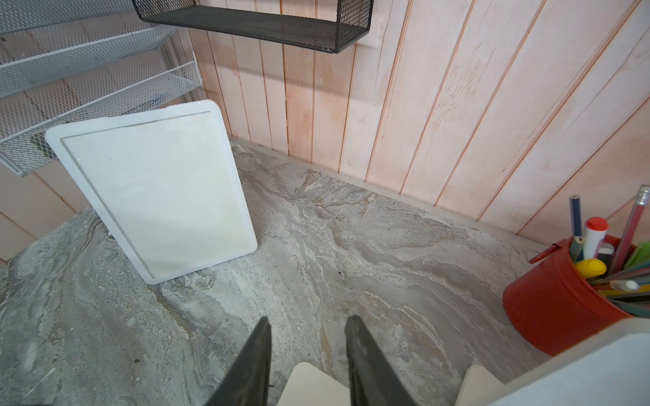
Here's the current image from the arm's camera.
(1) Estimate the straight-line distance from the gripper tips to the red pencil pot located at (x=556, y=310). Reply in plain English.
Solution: Straight-line range from the fingertips to the red pencil pot located at (x=556, y=310): 329 millimeters.
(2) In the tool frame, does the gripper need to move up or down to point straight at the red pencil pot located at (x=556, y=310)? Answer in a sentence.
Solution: For pointing at the red pencil pot located at (x=556, y=310), the required vertical shift in the gripper frame is down.
